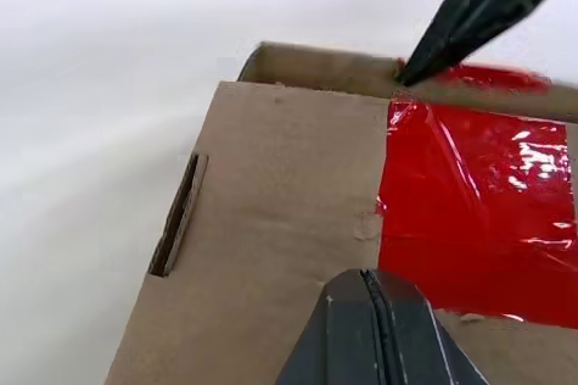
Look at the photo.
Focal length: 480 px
Give me the width of the red tape, please. Tell me briefly.
The estimated width of the red tape is 4.7 cm.
What distance is the red tape from the camera at? Tell me briefly.
The range from the camera to the red tape is 11.0 cm.
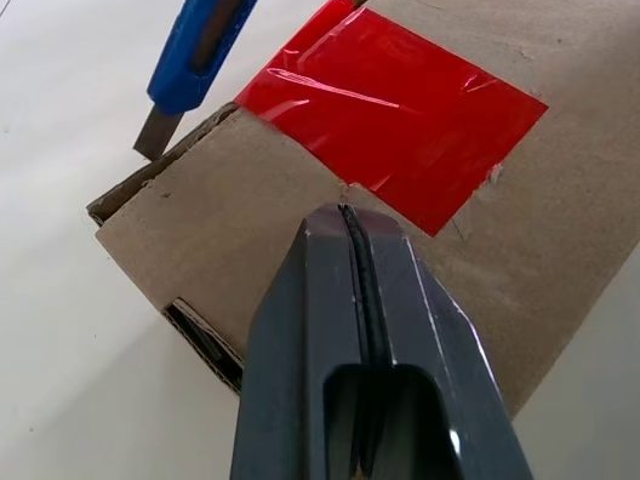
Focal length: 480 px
What distance is the cutter from the camera at? Tell me briefly.
The range from the camera to the cutter is 10.6 cm.
